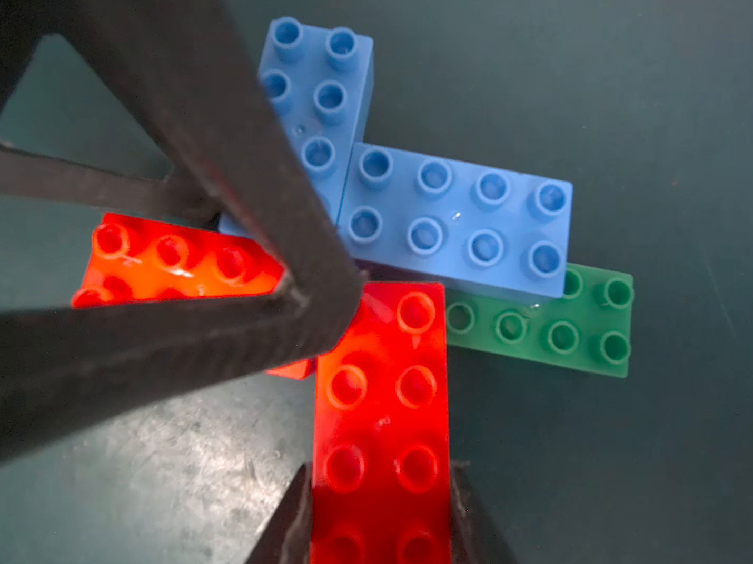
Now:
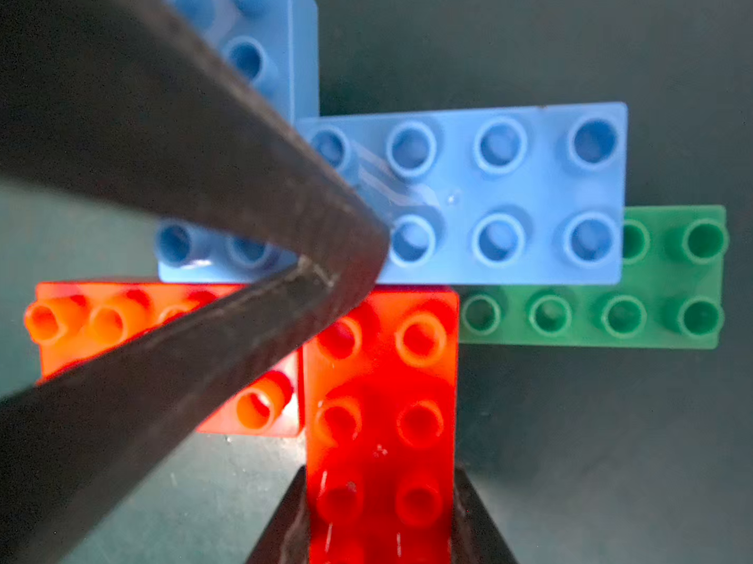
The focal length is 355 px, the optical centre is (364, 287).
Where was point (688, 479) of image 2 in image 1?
[593, 465]
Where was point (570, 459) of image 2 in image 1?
[501, 449]
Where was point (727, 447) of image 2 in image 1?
[618, 436]
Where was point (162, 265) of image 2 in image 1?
moved
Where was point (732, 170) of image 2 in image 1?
[596, 228]
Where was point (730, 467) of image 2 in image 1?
[622, 454]
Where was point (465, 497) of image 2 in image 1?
on the gripper
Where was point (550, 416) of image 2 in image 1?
[484, 409]
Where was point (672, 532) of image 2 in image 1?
[586, 516]
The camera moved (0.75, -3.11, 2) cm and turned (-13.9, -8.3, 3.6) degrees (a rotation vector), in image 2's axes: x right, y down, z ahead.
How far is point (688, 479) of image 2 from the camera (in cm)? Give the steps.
In image 1: (593, 465)
Lens distortion: small, but non-square pixels can throw off triangulation
Estimated depth ~ 10.9 cm
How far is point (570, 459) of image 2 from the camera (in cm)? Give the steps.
In image 1: (501, 449)
Lens distortion: small, but non-square pixels can throw off triangulation
Estimated depth ~ 11.3 cm
